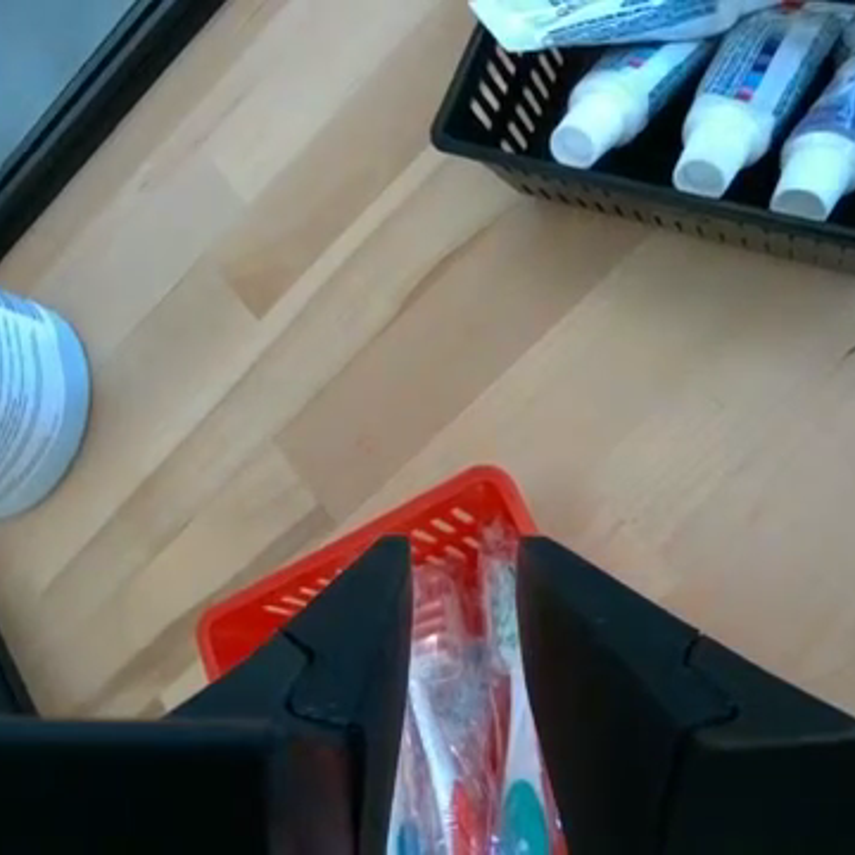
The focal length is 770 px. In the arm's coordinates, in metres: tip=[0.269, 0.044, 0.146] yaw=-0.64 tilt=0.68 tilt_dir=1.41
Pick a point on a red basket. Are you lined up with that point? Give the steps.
Red basket: at (442, 518)
Spot straight below the gripper: (592, 600)
Gap right in the image ≈ -0.037 m
Gap up in the image ≈ 0.023 m
Image right, in the arm's axes = (cos(yaw), sin(yaw)) = (cos(-0.64), sin(-0.64)) = (0.802, -0.597)
Image up, in the arm's axes = (-sin(yaw), cos(yaw)) = (0.597, 0.802)
Move = gap right * image right + gap up * image up = -0.037 * (0.802, -0.597) + 0.023 * (0.597, 0.802) = (-0.016, 0.041) m
Target = tip + move = (0.269, 0.044) + (-0.016, 0.041) = (0.253, 0.085) m
Distance to move = sqrt((-0.016)^2 + 0.041^2) = 0.044 m
Lined up (within 0.02 m)? 0.044 >= 0.02, so no
